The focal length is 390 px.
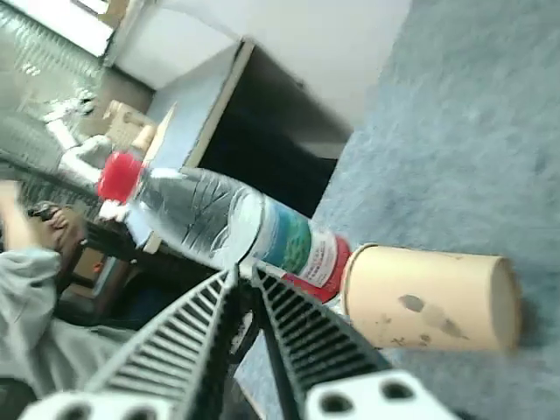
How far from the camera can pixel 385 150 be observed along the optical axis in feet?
1.216

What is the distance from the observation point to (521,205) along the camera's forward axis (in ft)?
0.828

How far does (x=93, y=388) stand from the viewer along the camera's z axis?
0.264 feet

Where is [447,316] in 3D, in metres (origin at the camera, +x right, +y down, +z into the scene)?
(0.084, 0.053, 0.196)

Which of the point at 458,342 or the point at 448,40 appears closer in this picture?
the point at 458,342

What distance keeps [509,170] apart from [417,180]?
71 millimetres

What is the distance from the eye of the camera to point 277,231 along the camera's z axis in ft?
0.866

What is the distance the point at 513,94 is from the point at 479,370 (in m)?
0.199

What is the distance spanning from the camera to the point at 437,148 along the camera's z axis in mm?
325

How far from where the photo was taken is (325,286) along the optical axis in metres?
0.291

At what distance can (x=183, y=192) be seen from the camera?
10.42 inches

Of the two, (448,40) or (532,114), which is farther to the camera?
(448,40)

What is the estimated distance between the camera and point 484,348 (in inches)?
7.64

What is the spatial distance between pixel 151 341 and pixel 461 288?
0.511 feet

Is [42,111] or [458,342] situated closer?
[458,342]

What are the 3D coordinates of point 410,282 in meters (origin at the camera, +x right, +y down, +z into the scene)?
(0.072, 0.039, 0.212)

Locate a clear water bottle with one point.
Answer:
[237, 220]

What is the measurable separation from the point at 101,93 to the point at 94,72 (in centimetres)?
10.0
